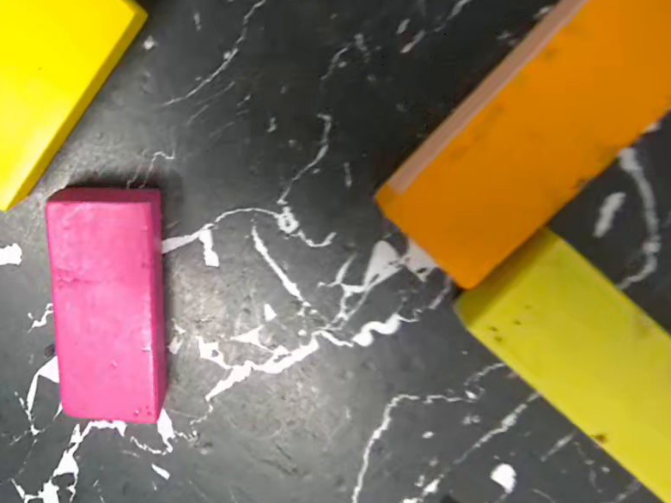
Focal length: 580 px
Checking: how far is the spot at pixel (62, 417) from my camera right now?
17.2 centimetres
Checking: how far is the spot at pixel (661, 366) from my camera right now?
16.2 centimetres
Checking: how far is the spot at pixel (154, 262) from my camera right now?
14.5 centimetres
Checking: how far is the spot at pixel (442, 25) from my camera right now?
14.7 centimetres
